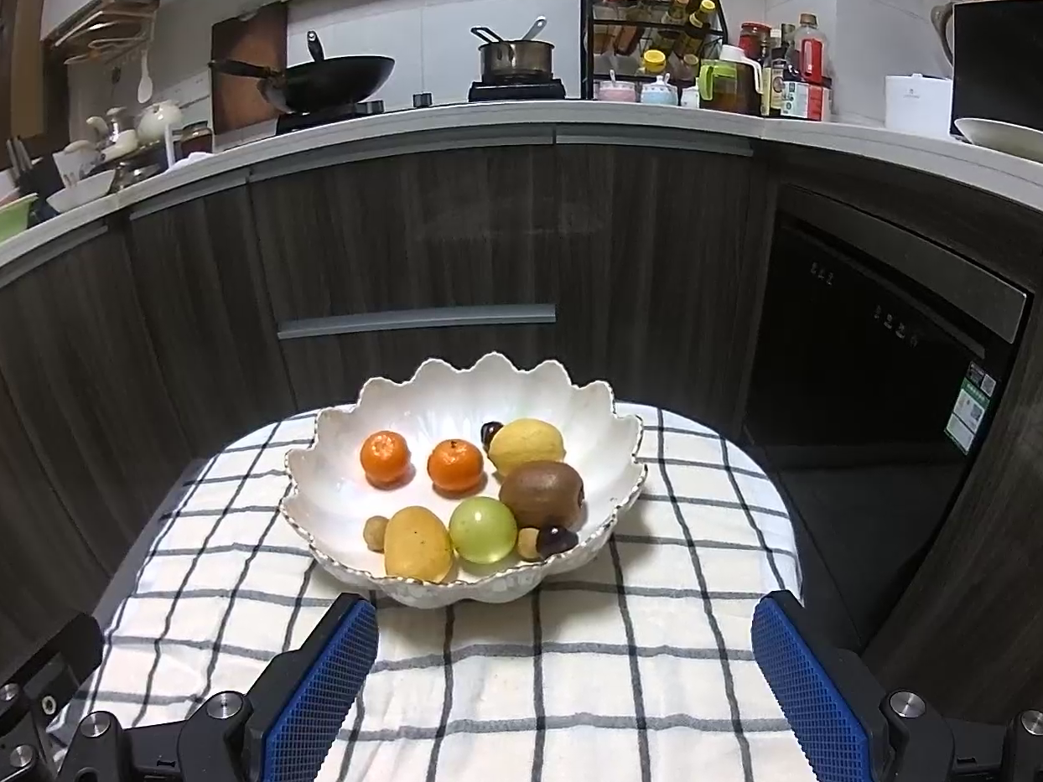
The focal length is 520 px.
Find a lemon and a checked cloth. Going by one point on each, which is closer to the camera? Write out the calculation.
Lemon: pixel (527, 446), depth ~ 41.3 cm
Checked cloth: pixel (557, 680), depth ~ 30.2 cm
Comparison: 30.2 < 41.3
Answer: checked cloth
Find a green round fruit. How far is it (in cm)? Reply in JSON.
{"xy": [482, 530], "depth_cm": 34.7}
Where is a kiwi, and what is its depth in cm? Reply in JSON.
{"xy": [544, 494], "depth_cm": 37.0}
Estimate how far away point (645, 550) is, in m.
0.394
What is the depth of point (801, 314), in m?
0.772
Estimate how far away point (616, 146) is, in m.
0.782
